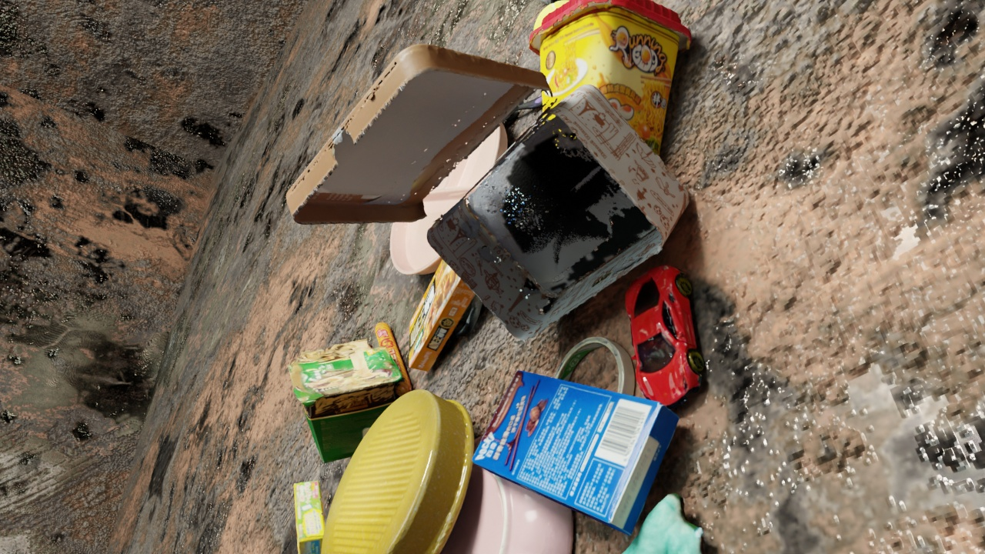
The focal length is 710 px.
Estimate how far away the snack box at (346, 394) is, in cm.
83.2
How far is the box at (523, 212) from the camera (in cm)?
53.8
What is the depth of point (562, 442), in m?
0.50
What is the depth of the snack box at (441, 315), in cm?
78.0
